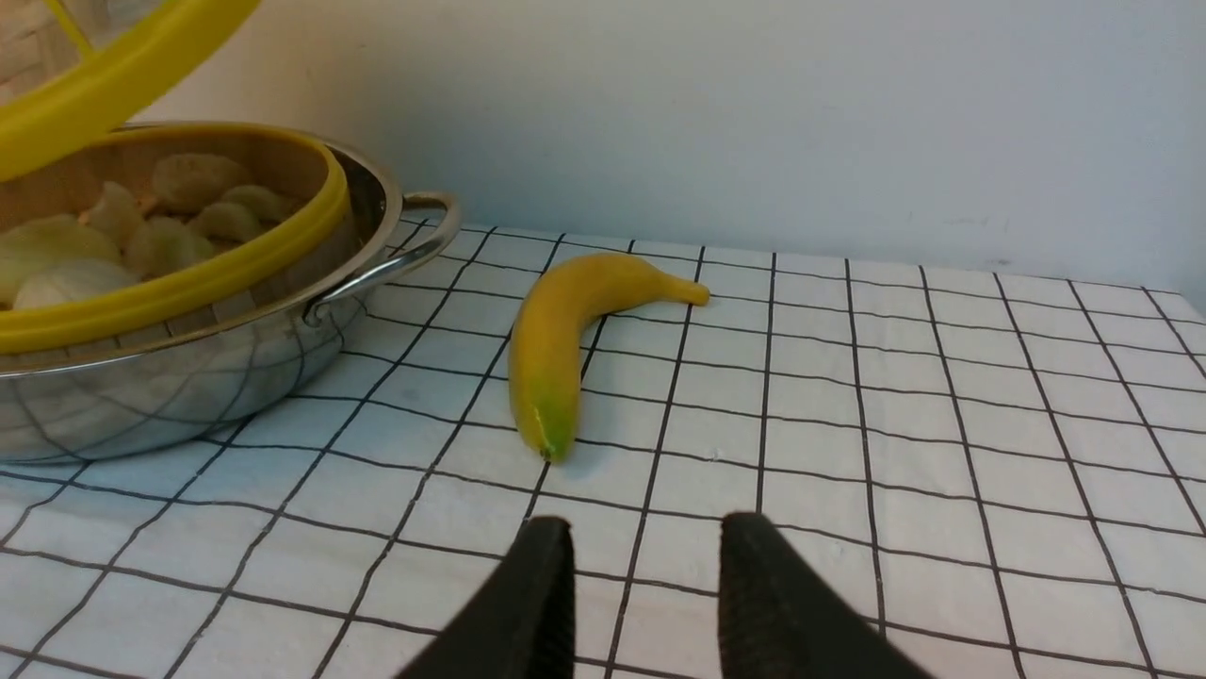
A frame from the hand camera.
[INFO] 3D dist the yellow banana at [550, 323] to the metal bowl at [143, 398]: 7 inches.
